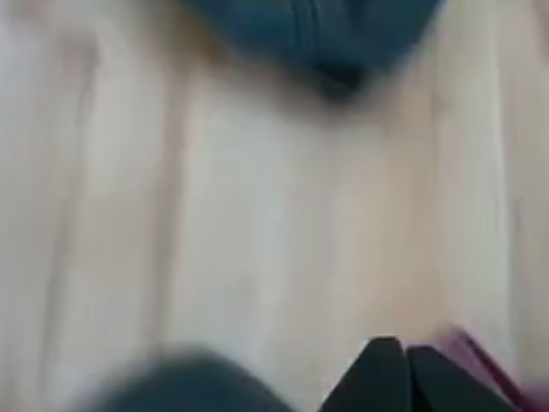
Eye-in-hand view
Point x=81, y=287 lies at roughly 31.9 centimeters from the camera.
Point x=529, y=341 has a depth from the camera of 37.9 centimeters.
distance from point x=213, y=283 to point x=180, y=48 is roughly 12.0 centimeters
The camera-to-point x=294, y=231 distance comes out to 35.8 centimeters.
